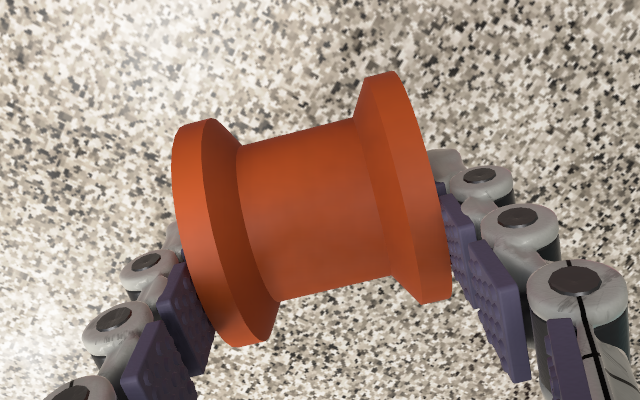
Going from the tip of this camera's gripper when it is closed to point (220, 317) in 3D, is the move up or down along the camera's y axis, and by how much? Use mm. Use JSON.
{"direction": "down", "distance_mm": 18}

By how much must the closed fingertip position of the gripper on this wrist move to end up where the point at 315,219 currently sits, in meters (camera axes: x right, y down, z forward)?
(-0.001, -0.007, -0.011)

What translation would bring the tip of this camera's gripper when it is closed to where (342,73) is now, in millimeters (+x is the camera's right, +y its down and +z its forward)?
(15, -97, 215)

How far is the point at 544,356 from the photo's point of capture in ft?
0.299

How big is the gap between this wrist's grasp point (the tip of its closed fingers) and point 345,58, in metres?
0.237

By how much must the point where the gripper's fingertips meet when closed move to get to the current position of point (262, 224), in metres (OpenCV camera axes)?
(-0.015, -0.005, -0.010)

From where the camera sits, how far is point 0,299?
423 millimetres

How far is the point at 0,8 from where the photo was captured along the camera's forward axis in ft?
1.114

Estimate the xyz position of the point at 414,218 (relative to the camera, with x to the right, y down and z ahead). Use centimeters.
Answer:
(2.2, 0.4, 12.8)

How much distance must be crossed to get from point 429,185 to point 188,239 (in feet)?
0.193

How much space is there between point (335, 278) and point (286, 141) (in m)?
0.040

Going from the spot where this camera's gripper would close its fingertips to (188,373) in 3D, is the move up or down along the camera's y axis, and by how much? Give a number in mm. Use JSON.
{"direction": "down", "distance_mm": 29}

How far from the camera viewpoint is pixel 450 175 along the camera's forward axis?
137 millimetres

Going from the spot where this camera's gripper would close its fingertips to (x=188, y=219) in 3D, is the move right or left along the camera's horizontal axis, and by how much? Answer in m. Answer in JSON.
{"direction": "left", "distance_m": 0.032}

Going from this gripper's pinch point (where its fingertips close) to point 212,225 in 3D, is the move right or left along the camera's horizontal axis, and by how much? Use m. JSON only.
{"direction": "left", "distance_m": 0.026}

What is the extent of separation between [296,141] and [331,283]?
0.040 m

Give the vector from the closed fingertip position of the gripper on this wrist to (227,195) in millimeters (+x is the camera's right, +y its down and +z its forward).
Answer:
(-24, -13, -11)

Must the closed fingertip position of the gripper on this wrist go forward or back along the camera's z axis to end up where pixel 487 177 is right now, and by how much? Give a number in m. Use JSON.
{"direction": "back", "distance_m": 0.020}

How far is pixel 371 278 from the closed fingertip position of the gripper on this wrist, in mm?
19

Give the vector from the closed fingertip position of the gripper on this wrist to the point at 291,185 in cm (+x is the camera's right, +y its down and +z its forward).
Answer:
(-0.7, -1.6, -0.9)
